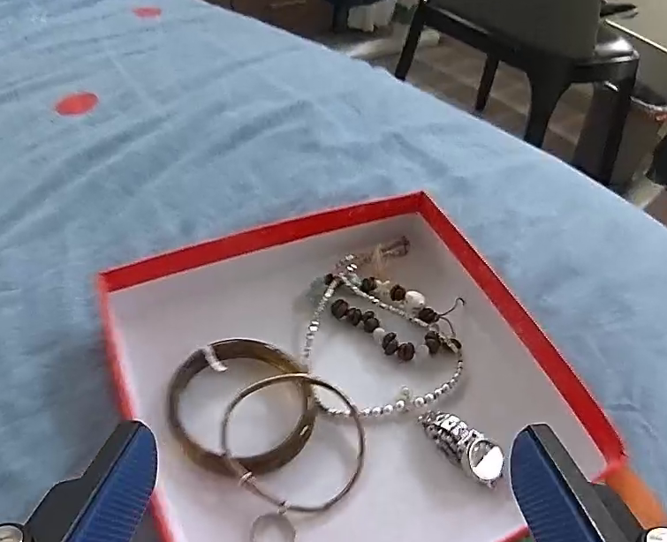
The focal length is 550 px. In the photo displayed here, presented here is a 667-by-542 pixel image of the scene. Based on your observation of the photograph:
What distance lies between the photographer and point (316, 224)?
0.321m

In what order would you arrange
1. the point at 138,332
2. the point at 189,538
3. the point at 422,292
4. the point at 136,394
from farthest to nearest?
the point at 422,292 > the point at 138,332 > the point at 136,394 > the point at 189,538

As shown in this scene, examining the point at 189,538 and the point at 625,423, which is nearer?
the point at 189,538

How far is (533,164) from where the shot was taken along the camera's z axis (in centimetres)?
45.5

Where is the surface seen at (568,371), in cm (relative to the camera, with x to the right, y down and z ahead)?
(12.0, 5.1, 25.5)

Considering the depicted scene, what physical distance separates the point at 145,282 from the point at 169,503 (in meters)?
0.121

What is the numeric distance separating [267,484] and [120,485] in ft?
0.524

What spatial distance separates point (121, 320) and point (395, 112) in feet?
1.056

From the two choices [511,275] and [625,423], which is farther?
[511,275]

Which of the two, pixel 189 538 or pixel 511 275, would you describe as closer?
pixel 189 538

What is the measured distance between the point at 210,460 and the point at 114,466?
158 mm

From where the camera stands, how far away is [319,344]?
0.300 metres

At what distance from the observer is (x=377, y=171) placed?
1.342ft

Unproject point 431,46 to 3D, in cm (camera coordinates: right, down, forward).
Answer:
(38.0, -87.4, 196.6)

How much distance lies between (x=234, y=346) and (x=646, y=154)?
1.424 meters

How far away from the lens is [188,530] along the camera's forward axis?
22.0cm

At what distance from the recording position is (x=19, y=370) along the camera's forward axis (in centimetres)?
25.6

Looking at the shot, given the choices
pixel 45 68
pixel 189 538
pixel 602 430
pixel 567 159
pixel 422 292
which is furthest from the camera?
pixel 567 159

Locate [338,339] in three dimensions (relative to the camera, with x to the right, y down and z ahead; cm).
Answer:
(0.3, 3.8, 30.3)

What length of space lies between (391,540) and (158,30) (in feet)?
2.145

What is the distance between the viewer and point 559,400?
0.861 ft

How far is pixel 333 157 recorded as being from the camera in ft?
1.372

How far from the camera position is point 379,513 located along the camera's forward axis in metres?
0.237
